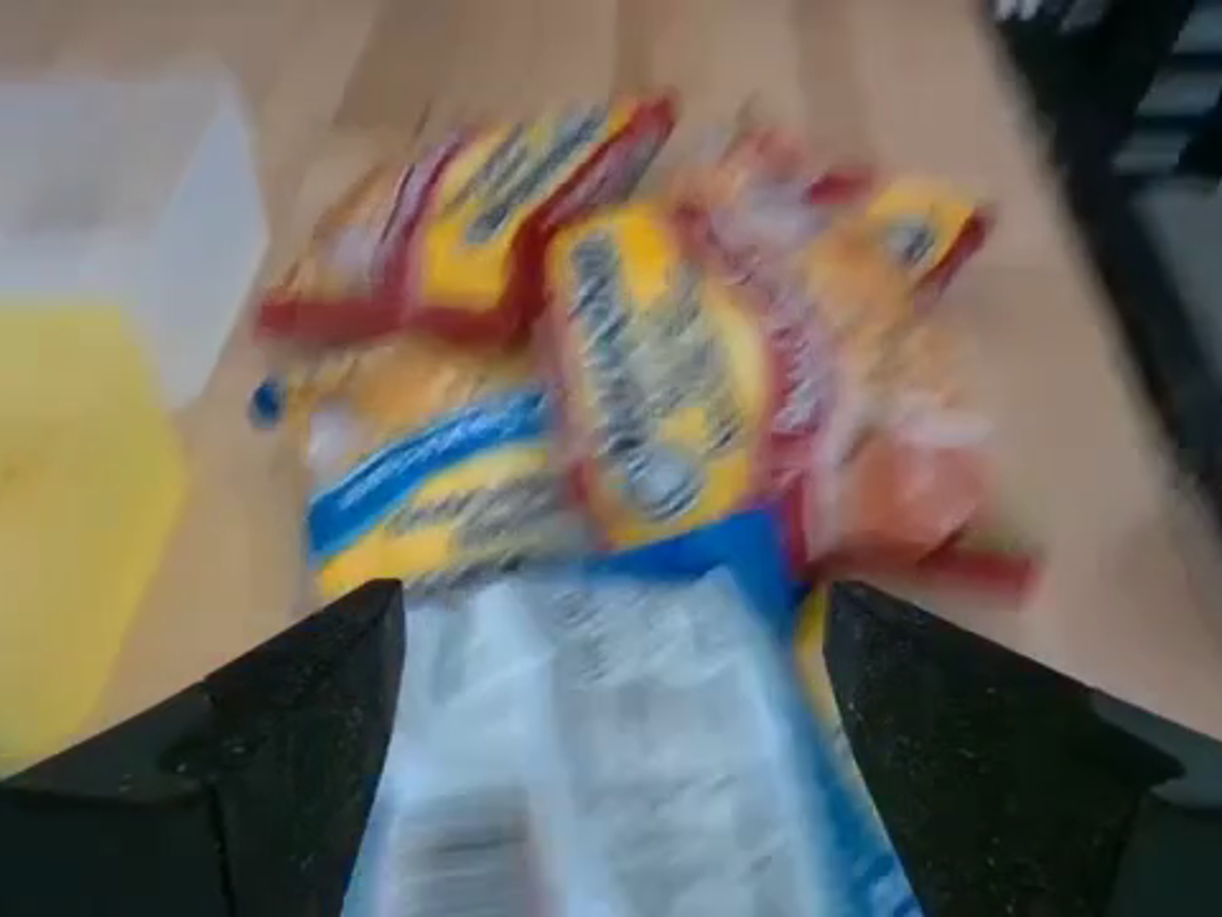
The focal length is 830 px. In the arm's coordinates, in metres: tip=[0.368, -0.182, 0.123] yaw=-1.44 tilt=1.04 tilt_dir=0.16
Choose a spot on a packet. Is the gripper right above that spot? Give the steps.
Packet: at (421, 258)
Spot straight below the gripper: (603, 793)
Error right in the image ≈ -0.056 m
Error up in the image ≈ 0.194 m
Image right, in the arm's axes = (cos(yaw), sin(yaw)) = (cos(-1.44), sin(-1.44)) = (0.130, -0.991)
Image up, in the arm's axes = (-sin(yaw), cos(yaw)) = (0.991, 0.130)
Move = error right × image right + error up × image up = -0.056 × (0.130, -0.991) + 0.194 × (0.991, 0.130) = (0.185, 0.081) m
Target = tip + move = (0.368, -0.182) + (0.185, 0.081) = (0.553, -0.101) m
Distance to move = √(0.185² + 0.081²) = 0.202 m
Lined up (within 0.02 m)? 0.202 ≥ 0.02, so no
